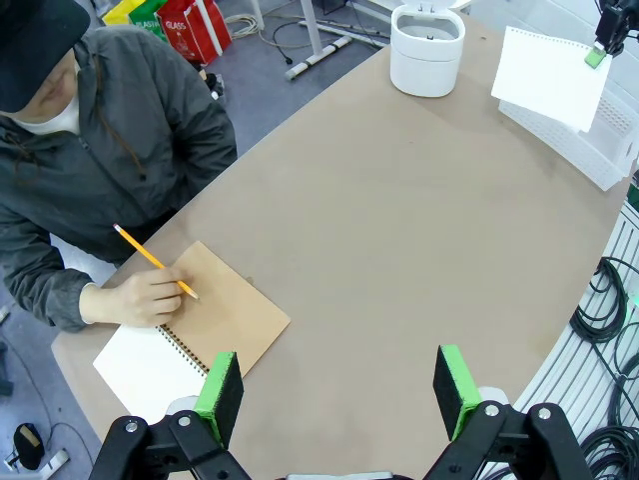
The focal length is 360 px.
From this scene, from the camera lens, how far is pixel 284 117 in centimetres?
183.9

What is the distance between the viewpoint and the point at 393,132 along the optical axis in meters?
0.606

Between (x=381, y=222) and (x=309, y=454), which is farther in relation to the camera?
(x=381, y=222)

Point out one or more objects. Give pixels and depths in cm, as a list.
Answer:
- brown tabletop (399, 241): 52.7 cm

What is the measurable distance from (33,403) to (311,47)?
8.690 feet

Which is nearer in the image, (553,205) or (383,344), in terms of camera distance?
(383,344)

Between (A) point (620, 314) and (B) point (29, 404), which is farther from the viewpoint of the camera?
(B) point (29, 404)

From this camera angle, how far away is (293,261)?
1.753 ft

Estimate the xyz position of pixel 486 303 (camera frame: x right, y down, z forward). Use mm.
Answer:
(244, 85, 475)

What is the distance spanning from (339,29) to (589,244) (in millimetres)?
2172

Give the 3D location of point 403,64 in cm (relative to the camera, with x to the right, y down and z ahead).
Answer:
(15.5, -32.1, 57.8)

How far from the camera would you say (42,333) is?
4.866 ft

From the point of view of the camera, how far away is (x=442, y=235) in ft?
1.716

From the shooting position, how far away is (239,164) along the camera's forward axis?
2.025ft

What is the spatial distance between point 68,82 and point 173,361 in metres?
0.417

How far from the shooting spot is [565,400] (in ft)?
1.688

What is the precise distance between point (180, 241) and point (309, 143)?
27.8cm

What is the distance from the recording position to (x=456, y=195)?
54.5 cm
